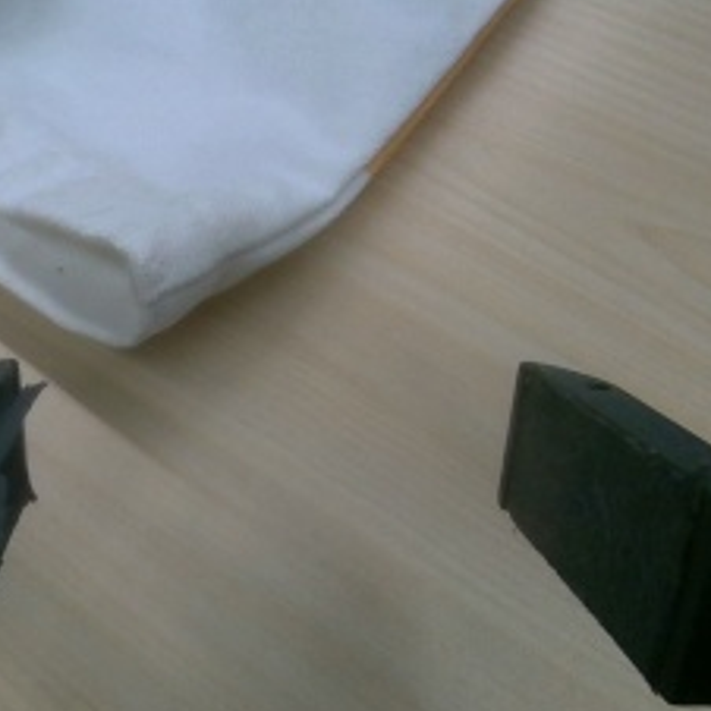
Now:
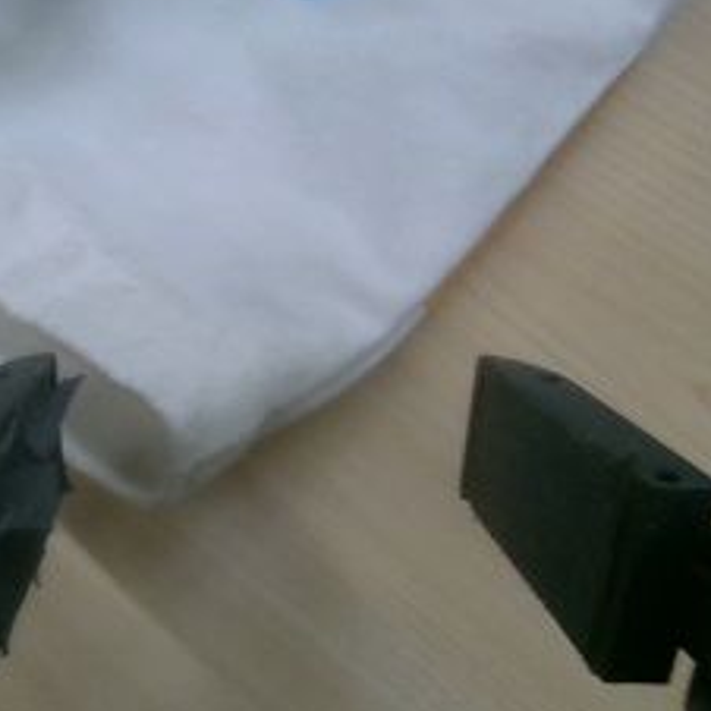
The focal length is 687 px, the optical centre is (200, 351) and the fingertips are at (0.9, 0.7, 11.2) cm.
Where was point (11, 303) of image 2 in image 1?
out of view
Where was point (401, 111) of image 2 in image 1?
[333, 10]
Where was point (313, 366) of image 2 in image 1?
[263, 218]
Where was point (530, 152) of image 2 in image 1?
[458, 33]
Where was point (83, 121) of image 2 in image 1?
[52, 60]
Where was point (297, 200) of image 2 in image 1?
[247, 99]
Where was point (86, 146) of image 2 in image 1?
[58, 84]
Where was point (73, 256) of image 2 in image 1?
[49, 162]
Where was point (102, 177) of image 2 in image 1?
[74, 107]
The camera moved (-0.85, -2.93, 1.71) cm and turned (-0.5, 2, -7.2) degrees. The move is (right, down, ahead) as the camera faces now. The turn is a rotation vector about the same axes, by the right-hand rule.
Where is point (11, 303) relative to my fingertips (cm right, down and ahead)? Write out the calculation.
Match in image 1: out of view, so can't triangulate
Estimated depth: about 12.1 cm
Right of the camera = (x - centre x) * depth / focal length = (11 - 200) * 12.1 / 687 = -3.3 cm
Down from the camera = (y - centre y) * depth / focal length = (303 - 351) * 12.1 / 687 = -0.8 cm
Offset = (right, down, depth) - fingertips = (-3.3, -0.8, 12.1) - (0.9, 0.7, 11.2) = (-4.2, -1.5, 0.9) cm
Between the fingers? maybe
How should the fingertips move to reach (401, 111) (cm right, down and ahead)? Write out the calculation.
Match in image 1: (333, 10)
Lens distortion: small
With the camera's turn undone = (333, 10) rotated by (0.5, -2, 7.2) degrees = (351, 23)
Disparity in y = 23 - 111 = -88 px
Pixels from centre = 23 - 351 = -328 px
Depth = (focal length * move down - pixels from centre * move ahead) / disparity = (687 * (-2.93) - (-328) * 1.71) / (-88) = (-2012.91 - (-560.88)) / (-88) = -1452.03 / (-88) = 16.5 cm
Right of the camera = (x - centre x) * depth / focal length = (401 - 200) * 16.5 / 687 = 4.8 cm
Down from the camera = (y - centre y) * depth / focal length = (111 - 351) * 16.5 / 687 = -5.8 cm
Offset = (right, down, depth) - fingertips = (4.8, -5.8, 16.5) - (0.9, 0.7, 11.2) = (3.9, -6.5, 5.3) cm
Between the fingers? no
